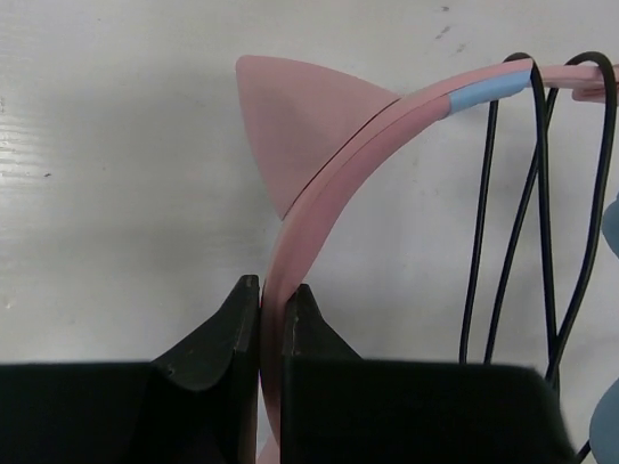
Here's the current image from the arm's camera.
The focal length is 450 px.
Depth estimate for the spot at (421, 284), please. 25.6 cm
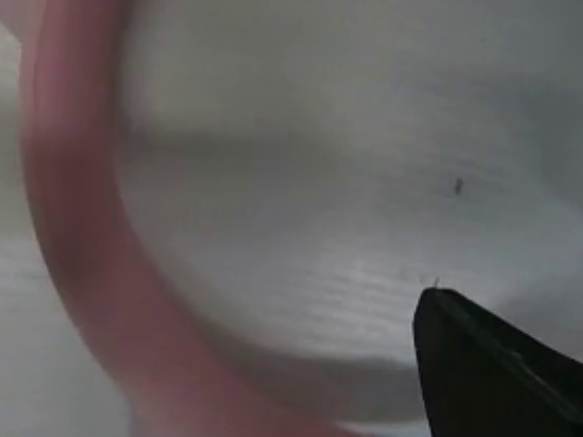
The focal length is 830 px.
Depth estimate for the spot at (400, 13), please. 17.7 cm
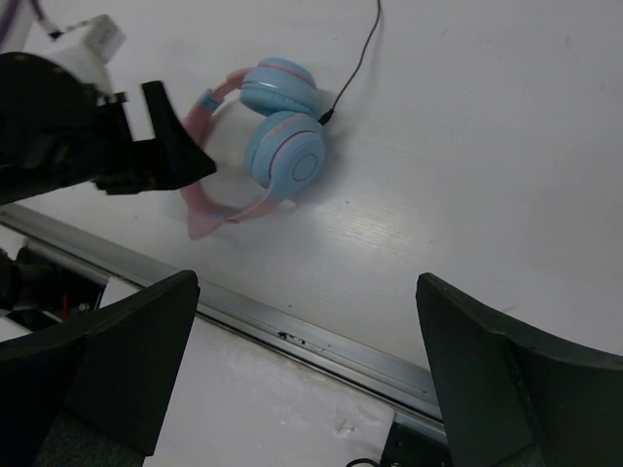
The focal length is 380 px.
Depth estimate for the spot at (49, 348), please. 7.2 cm
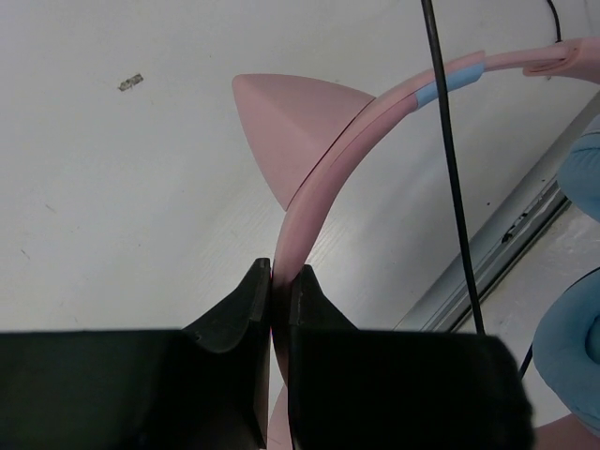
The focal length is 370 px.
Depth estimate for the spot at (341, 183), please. 12.0 cm
